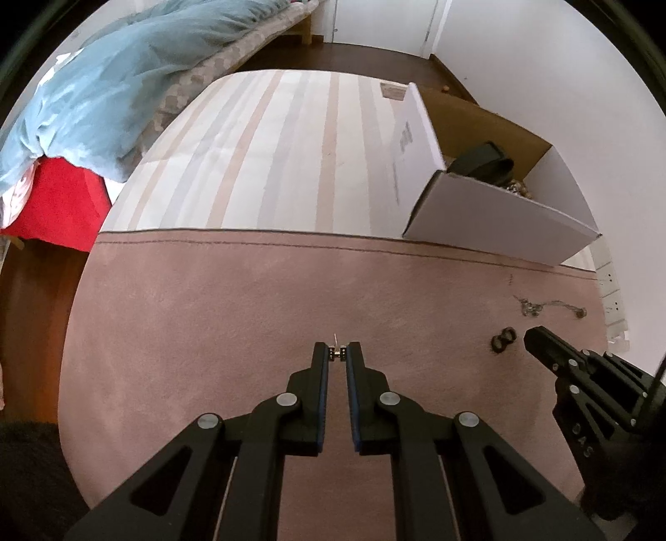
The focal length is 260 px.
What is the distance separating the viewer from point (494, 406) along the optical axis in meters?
0.138

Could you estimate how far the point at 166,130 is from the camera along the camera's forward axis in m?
0.217

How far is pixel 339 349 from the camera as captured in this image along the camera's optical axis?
14.6cm

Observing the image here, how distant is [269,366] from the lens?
0.140 metres

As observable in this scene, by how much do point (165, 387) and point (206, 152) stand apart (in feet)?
0.680

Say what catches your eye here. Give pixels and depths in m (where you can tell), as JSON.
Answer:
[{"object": "small stud earring", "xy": [337, 353], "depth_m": 0.133}, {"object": "striped cloth", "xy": [271, 158], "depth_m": 0.201}, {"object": "pink mat", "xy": [250, 316], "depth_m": 0.150}, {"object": "rings", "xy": [503, 339]}]

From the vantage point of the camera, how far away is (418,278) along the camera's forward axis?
0.169 meters

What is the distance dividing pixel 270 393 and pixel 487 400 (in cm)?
14.3

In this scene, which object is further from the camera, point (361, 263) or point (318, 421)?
point (361, 263)

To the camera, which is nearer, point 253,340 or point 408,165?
point 253,340

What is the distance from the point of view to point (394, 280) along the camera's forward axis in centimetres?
16.7

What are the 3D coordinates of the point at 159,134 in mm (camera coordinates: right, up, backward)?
(-263, 222, -267)

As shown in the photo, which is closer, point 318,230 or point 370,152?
point 318,230

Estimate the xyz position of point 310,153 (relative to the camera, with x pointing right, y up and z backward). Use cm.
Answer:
(-2.2, 11.5, -20.7)

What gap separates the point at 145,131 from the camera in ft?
0.750

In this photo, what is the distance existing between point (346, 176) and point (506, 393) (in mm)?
212

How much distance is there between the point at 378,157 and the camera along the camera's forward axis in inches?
8.39

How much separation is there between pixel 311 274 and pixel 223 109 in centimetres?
24.4
